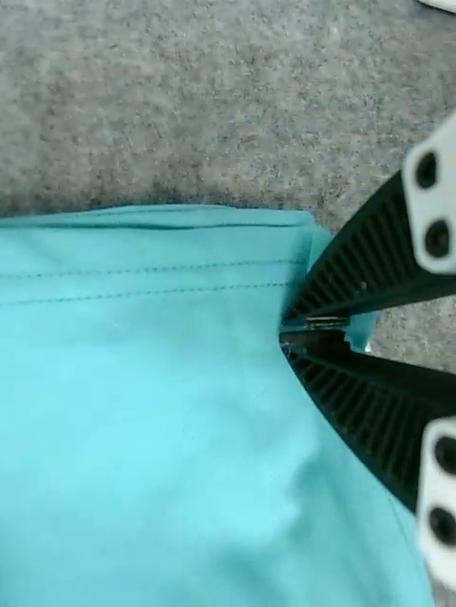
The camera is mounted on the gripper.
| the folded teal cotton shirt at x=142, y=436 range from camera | 14 cm |
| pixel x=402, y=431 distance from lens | 8 cm |
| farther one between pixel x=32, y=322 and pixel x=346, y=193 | Pixel x=346, y=193 |
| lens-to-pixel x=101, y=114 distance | 16 cm |
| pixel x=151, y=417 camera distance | 14 cm |
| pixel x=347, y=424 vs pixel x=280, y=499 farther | Pixel x=280, y=499 |
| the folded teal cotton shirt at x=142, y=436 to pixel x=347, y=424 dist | 7 cm |
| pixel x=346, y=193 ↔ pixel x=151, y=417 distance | 12 cm |
